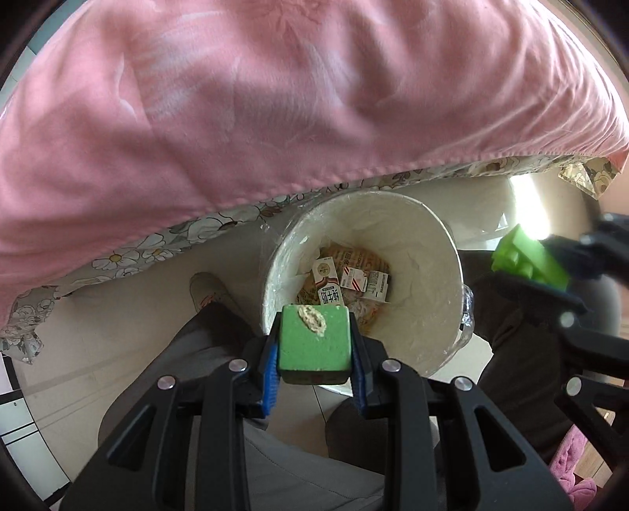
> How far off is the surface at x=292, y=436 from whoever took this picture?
52.6 cm
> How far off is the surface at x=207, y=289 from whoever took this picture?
50.1 cm
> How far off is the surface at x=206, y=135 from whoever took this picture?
9.4 cm
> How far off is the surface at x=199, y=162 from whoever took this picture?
10.7 cm
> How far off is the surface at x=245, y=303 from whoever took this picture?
54.8 cm
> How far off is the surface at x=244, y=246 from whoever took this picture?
55.9 cm
